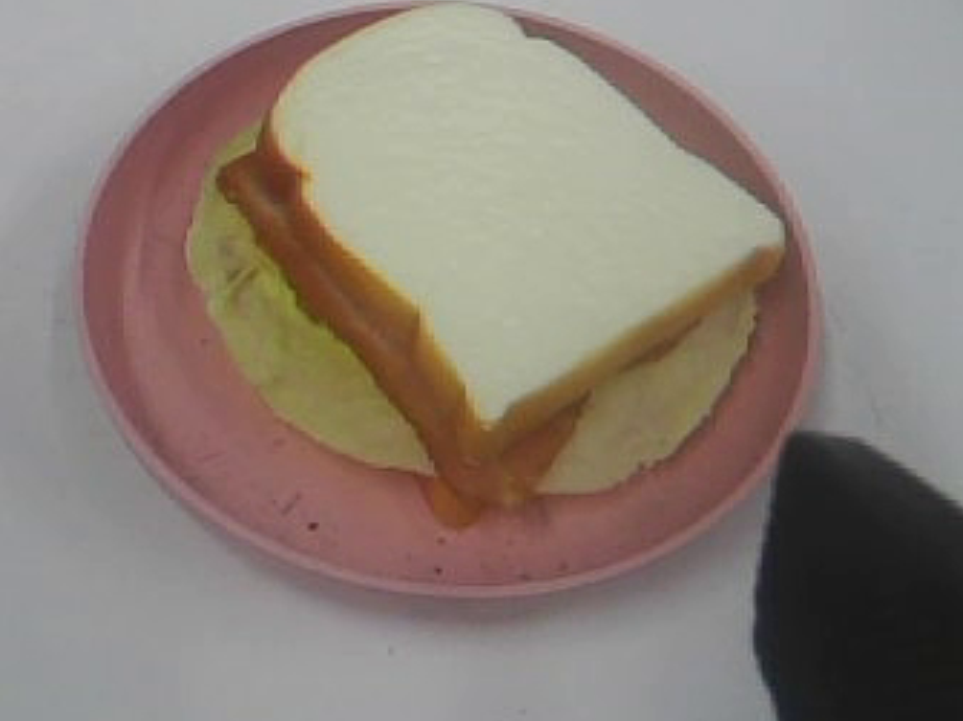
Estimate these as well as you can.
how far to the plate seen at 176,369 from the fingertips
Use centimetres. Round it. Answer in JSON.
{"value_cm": 30}
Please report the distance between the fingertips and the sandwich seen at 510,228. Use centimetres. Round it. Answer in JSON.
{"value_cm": 27}
